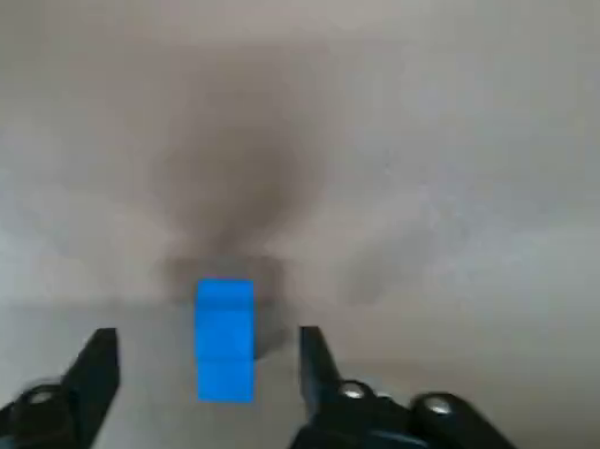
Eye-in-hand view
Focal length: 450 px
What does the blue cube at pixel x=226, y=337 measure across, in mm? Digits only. 19
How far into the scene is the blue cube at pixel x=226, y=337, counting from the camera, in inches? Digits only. 5.4
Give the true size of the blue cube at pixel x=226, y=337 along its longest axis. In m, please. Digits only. 0.041
